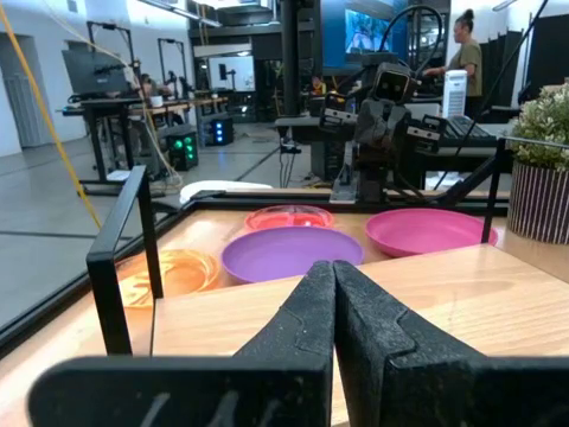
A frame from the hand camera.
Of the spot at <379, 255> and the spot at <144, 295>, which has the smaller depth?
The spot at <144, 295> is nearer.
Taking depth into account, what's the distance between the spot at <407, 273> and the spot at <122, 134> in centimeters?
Best guess: 437.6 centimeters.
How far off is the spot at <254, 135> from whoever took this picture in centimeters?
I'd estimate 532.9 centimeters.
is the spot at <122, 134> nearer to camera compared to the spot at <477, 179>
nope
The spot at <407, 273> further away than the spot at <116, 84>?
nope
